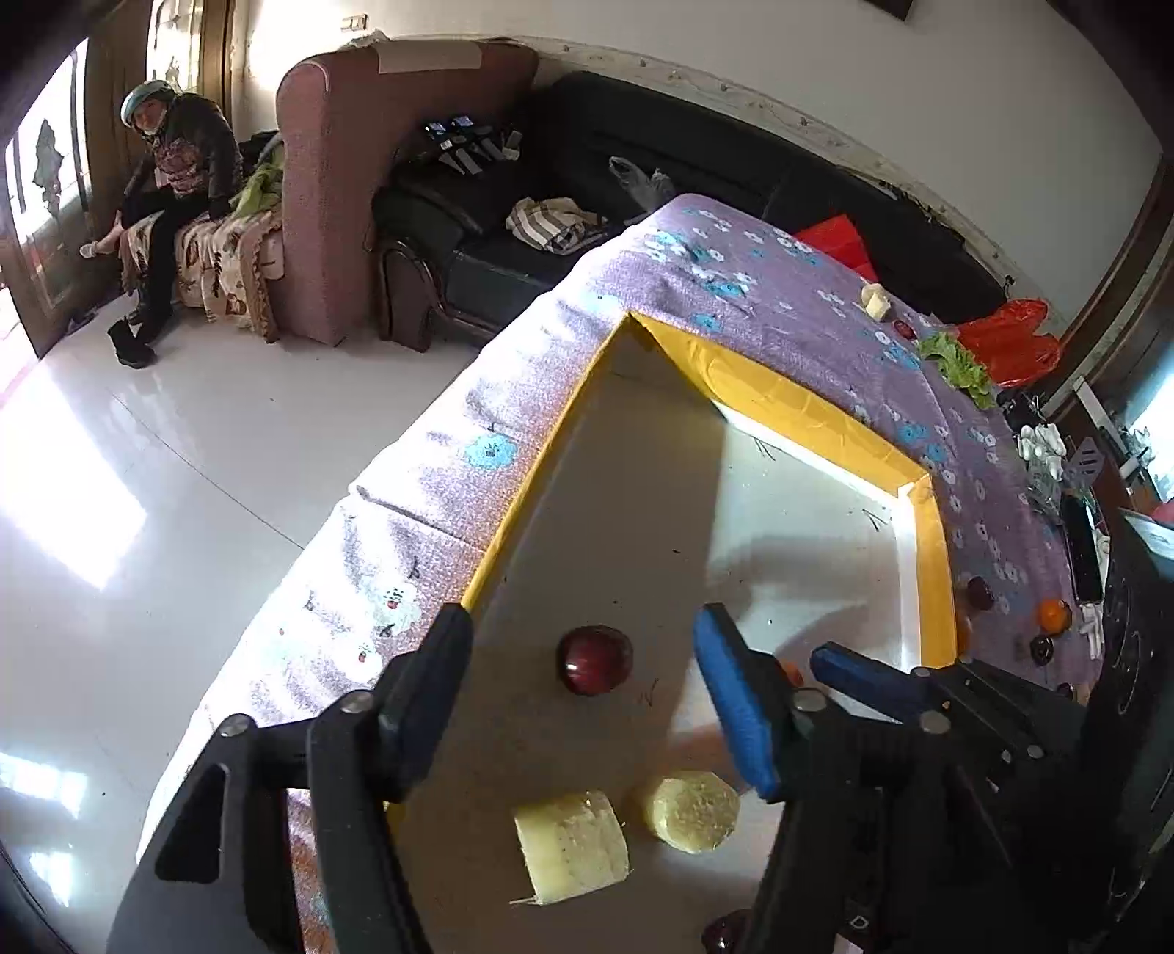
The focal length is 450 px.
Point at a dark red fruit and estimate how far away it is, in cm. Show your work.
Location: (594, 658)
Opposite edges: (556, 660), (632, 660)
Apparent size = 632 - 556 = 76 px
True size ≈ 2.6 cm
Depth = focal length × true size / apparent size = 450 × 2.6 / 76 = 15.4 cm
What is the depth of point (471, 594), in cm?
13.0
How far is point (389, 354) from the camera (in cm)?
124.6
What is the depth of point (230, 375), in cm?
107.7
